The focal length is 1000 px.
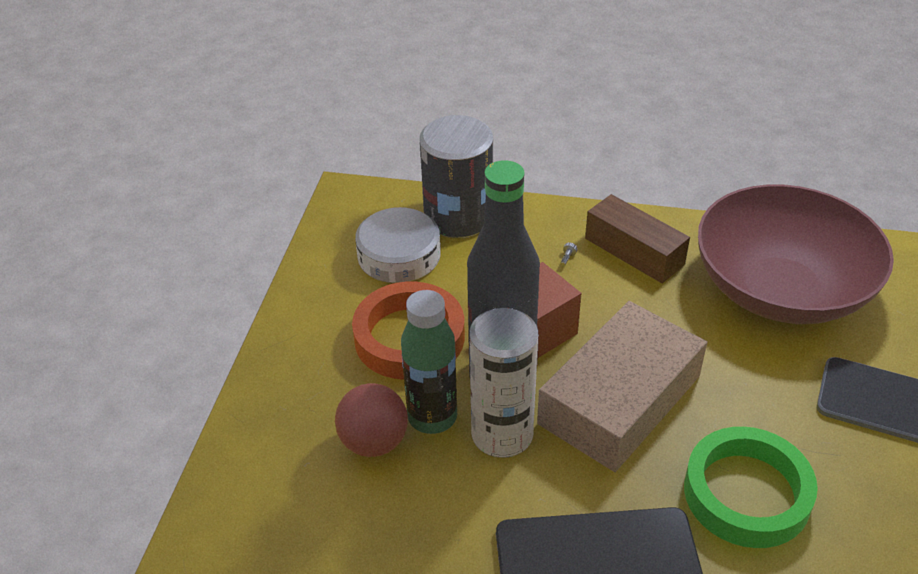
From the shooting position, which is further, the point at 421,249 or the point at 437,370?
the point at 421,249

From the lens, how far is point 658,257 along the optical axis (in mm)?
985

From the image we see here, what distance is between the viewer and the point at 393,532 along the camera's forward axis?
0.802m

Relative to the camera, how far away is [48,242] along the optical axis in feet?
7.860

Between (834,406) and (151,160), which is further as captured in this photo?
(151,160)

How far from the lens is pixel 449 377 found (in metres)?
0.831

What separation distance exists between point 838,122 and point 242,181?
5.191ft

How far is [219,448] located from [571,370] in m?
0.311

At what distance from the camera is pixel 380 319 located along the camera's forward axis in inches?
38.26

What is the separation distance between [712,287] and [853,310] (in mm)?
139

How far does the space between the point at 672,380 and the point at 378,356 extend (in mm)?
260

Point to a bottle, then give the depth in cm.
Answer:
(429,364), 80.9 cm

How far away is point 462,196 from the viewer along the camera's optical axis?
3.322 ft

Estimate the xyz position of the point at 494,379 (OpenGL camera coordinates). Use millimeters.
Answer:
(28, -72, -778)

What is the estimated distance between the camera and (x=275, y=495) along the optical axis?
82.9cm

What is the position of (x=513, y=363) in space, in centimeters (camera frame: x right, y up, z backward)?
(4.2, -5.8, -76.5)

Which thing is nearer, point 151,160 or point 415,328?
point 415,328

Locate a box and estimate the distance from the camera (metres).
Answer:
[620,384], 0.846 metres

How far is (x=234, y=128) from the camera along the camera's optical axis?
107.00 inches
